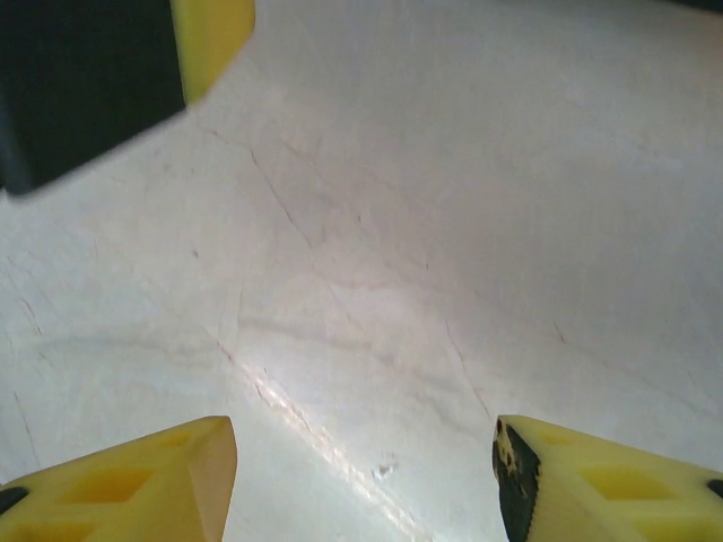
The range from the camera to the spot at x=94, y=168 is 24.6 cm.
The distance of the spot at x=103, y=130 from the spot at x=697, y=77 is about 20.2 cm.
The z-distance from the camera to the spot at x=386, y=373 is 19.2 cm.
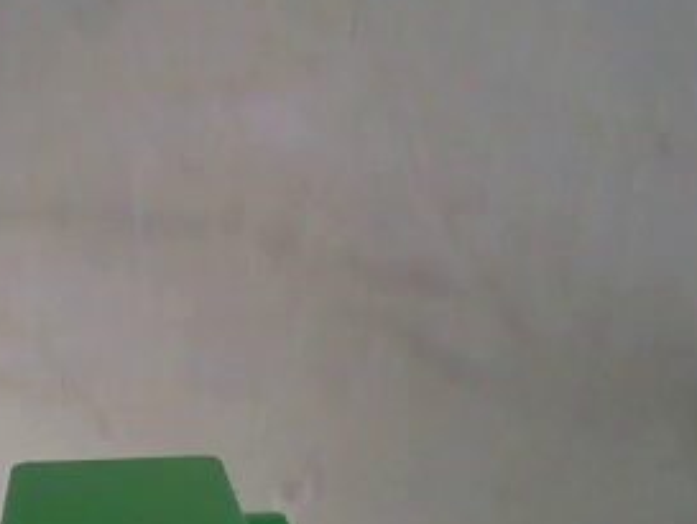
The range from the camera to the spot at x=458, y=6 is 20.5 cm.
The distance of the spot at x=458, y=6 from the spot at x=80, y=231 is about 8.4 cm.
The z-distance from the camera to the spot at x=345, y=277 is 19.4 cm.
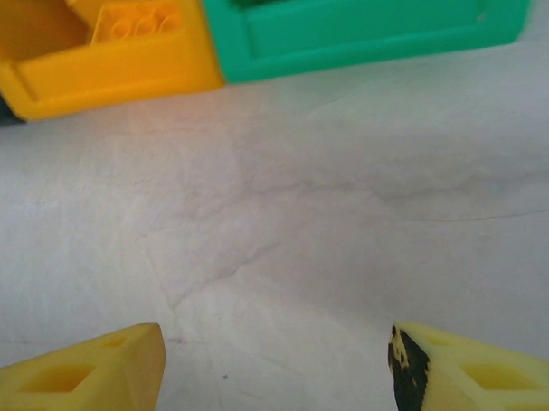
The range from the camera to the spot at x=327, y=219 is 16.5 cm.
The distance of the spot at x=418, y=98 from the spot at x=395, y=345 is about 12.1 cm.
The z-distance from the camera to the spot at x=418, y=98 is 16.7 cm.
